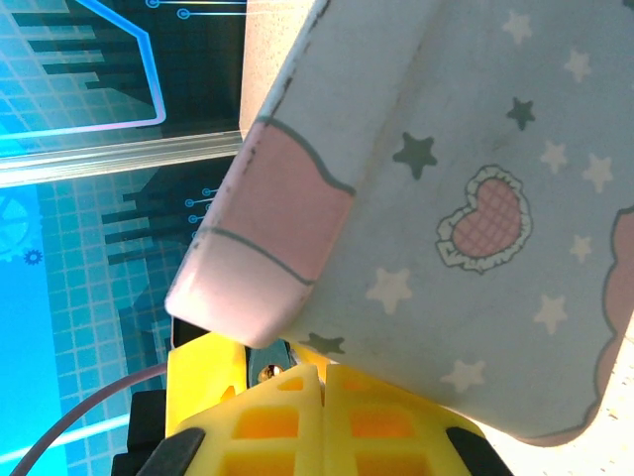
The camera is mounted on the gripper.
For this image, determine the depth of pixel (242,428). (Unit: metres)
Approximately 0.07 m.
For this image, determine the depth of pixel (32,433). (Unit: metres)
Approximately 0.64 m.
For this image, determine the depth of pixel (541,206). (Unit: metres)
Approximately 0.07 m.
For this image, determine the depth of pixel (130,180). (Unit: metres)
Approximately 0.80 m.
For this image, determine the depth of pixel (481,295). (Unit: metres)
Approximately 0.07 m.
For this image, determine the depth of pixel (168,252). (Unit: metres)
Approximately 0.78 m.
